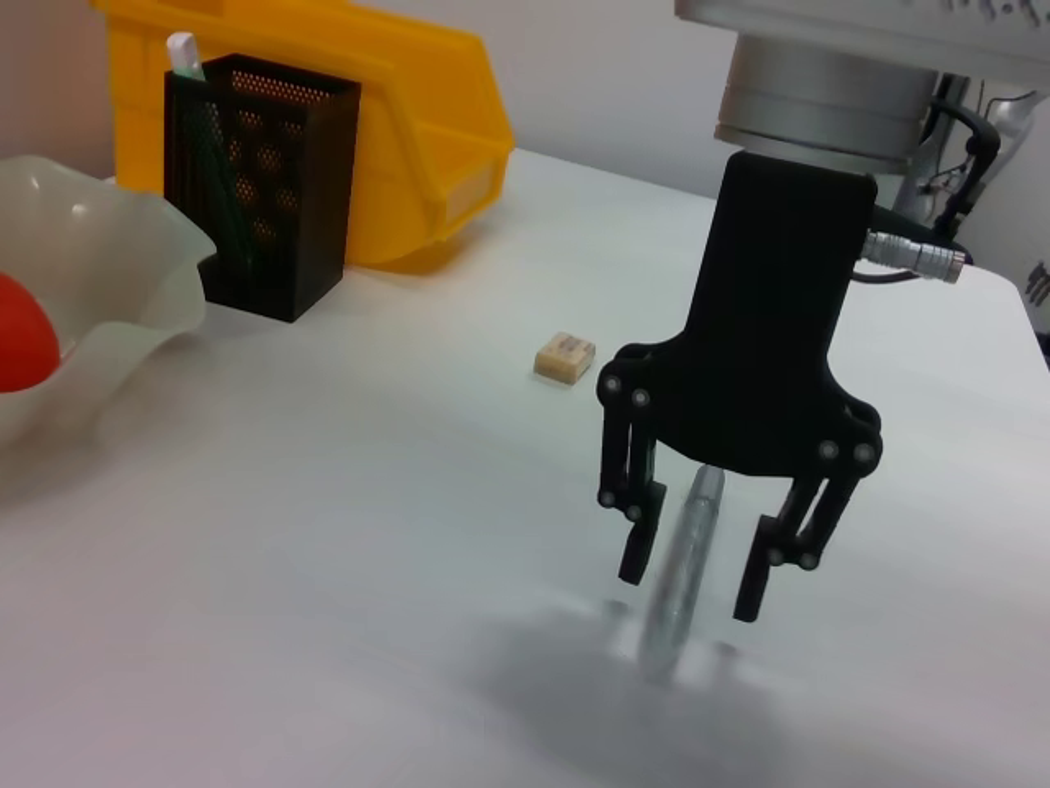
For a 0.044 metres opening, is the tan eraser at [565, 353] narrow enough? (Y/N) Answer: Y
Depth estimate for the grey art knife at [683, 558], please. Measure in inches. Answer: 14.8 inches, roughly.
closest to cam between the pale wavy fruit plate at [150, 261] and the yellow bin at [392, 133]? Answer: Pretty sure it's the pale wavy fruit plate.
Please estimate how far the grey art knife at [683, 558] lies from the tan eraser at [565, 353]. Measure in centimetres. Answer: About 15.3 centimetres, straight-line.
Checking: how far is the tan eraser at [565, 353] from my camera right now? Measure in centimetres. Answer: About 50.0 centimetres from the camera.
